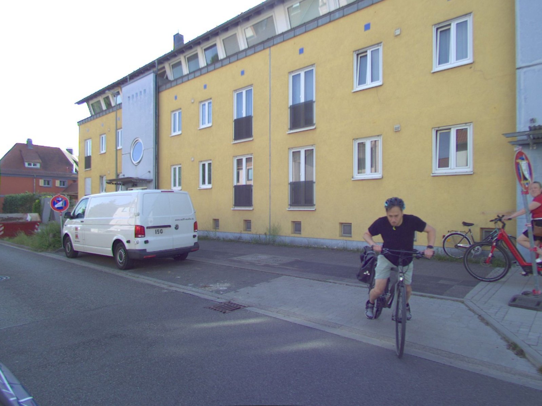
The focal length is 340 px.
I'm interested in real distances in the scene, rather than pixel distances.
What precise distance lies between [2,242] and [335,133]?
1621 cm

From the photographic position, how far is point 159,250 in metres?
8.06

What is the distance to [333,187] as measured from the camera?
1129 cm

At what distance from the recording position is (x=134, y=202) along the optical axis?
7883 millimetres

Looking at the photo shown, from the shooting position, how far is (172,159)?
17.4 meters

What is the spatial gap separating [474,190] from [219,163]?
32.5 feet

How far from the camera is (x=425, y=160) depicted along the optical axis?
9.46 meters

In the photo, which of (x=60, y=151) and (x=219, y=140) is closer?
(x=219, y=140)

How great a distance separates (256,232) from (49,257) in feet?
23.3

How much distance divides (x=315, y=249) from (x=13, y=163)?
1943 inches

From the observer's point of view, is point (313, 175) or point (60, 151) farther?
point (60, 151)

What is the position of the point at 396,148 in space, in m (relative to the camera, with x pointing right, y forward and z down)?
(3.68, 9.95, -1.55)

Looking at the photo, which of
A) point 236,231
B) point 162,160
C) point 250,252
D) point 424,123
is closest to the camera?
point 424,123

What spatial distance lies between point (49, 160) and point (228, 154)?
149 ft

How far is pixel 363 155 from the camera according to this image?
1102cm

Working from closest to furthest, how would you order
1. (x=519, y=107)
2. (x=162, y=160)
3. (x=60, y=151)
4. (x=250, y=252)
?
1. (x=519, y=107)
2. (x=250, y=252)
3. (x=162, y=160)
4. (x=60, y=151)

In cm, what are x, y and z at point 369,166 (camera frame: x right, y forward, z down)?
(306, 1058, -109)

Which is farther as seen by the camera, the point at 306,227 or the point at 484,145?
the point at 306,227

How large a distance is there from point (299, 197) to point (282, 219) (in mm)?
1066

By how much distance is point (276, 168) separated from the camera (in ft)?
42.3

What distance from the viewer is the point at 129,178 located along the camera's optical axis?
57.4 ft

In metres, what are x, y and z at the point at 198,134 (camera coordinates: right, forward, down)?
(-3.43, 16.01, -3.18)

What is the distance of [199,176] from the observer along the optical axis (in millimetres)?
16073
